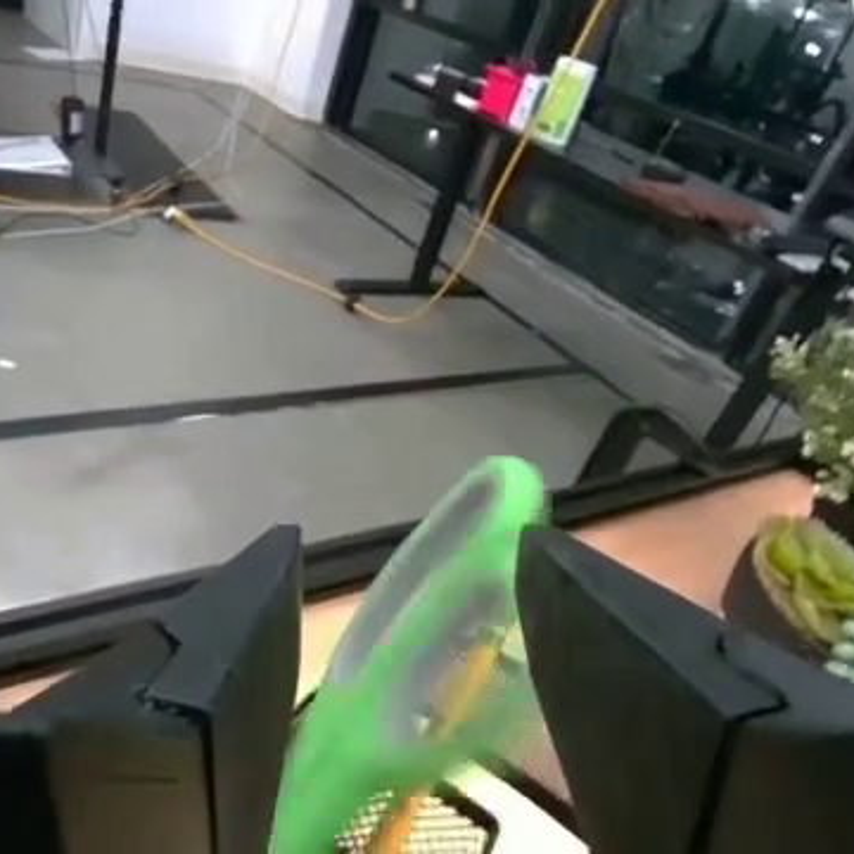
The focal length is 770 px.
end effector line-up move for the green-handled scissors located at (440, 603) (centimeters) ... right by 1.4, then down by 3.3
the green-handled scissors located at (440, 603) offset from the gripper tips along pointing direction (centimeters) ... 4.4
